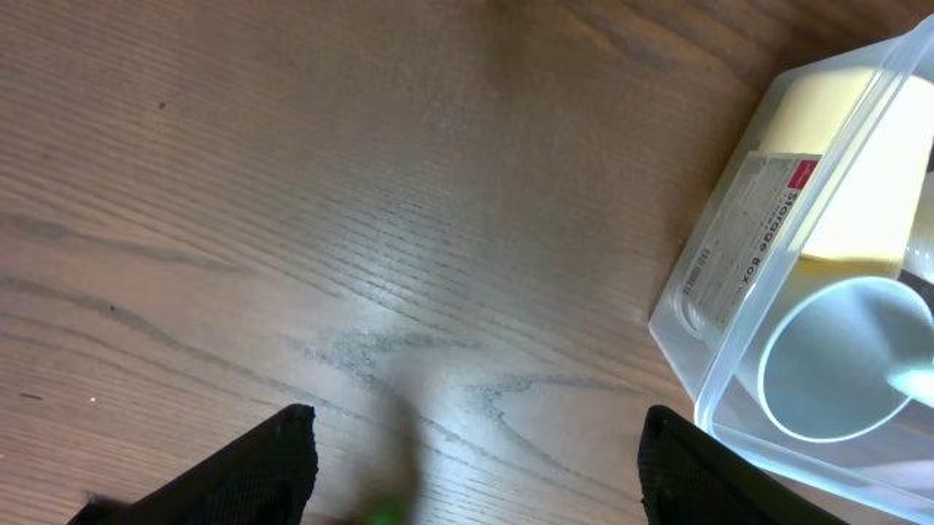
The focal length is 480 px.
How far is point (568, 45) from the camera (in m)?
0.245
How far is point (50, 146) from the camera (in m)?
0.260
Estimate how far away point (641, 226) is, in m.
0.272
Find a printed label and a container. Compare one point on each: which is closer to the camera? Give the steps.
Printed label: at (774, 175), depth ≈ 20.9 cm
Container: at (854, 140), depth ≈ 16.6 cm
Compare the depths: 16.6 < 20.9
Closer: container
